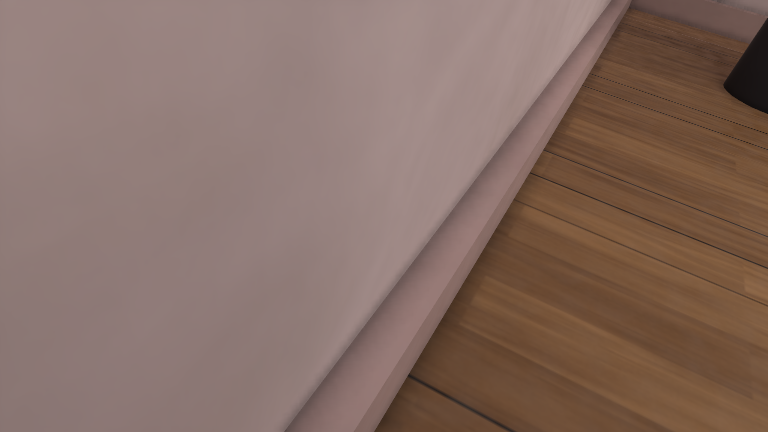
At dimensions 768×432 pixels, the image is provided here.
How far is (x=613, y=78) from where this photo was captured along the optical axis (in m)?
1.954

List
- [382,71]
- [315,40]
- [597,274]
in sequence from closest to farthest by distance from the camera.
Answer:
1. [315,40]
2. [382,71]
3. [597,274]

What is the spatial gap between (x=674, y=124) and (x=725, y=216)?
19.64 inches

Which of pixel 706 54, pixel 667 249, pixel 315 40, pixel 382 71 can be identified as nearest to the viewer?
pixel 315 40

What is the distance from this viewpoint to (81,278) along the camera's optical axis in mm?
214

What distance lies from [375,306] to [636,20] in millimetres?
2564

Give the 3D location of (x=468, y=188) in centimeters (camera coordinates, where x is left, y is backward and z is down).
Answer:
(-15.1, -97.6, -4.9)

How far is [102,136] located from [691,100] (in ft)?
6.948

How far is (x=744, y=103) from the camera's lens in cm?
198.6

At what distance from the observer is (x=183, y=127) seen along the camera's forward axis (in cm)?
23.1

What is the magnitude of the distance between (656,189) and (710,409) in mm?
660

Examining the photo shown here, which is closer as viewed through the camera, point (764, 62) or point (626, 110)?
point (626, 110)

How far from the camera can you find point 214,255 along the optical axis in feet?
0.970

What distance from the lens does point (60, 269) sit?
20.2 cm

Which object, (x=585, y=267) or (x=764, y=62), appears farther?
(x=764, y=62)

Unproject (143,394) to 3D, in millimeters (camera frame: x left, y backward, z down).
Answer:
(127, -289, 94)

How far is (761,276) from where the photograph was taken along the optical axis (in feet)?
3.765

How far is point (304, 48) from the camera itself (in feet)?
0.955

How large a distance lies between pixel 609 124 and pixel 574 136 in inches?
7.25

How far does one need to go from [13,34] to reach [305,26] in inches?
6.02

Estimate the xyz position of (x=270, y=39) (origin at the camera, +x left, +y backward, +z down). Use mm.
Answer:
(54, -260, -84)

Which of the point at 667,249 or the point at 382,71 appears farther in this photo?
the point at 667,249

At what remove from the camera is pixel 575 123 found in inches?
62.71
